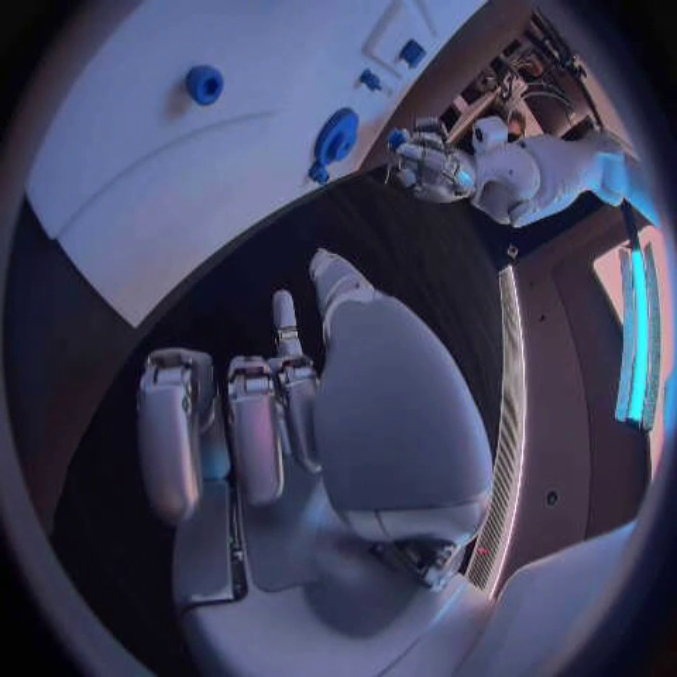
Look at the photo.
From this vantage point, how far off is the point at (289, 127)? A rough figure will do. About 5 in.
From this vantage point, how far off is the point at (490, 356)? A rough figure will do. About 49 in.
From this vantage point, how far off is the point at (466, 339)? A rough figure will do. About 43 in.
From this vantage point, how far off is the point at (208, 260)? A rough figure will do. About 6 in.
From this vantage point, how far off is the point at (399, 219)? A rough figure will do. About 40 in.
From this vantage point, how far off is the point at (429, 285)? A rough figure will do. About 40 in.
